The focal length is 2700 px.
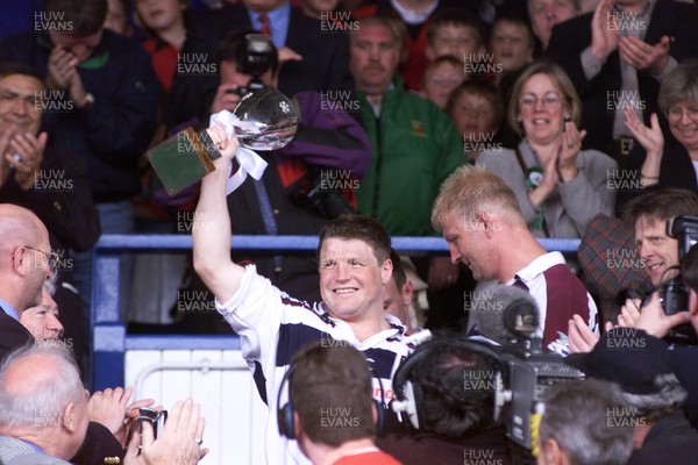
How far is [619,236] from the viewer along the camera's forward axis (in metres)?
13.6

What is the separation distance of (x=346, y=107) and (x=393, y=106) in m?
0.47

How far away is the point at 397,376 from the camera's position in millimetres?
9268

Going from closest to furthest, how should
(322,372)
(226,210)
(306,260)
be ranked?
(322,372) < (226,210) < (306,260)

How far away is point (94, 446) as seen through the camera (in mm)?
9912

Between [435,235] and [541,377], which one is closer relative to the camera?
[541,377]

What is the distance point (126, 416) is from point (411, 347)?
1.28 metres

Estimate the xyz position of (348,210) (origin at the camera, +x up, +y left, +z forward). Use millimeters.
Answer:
(114, 3, 14351)

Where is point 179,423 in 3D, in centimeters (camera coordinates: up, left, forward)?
(-68, 60, 962)

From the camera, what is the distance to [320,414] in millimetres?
8328

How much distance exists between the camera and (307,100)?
14.7 meters

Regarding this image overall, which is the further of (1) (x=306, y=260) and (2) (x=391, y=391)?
(1) (x=306, y=260)

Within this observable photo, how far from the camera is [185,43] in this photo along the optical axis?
15.8 metres

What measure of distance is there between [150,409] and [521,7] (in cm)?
852

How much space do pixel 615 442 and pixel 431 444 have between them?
1.46m

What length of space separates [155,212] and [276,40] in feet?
4.57

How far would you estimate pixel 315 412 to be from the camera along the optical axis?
27.4 ft

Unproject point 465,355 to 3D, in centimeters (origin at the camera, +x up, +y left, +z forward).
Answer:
(-42, -40, 919)

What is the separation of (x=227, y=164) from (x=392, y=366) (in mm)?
1136

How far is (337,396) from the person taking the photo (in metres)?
8.38

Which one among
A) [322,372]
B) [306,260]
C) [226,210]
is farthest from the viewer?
[306,260]

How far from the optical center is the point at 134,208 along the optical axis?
53.9ft
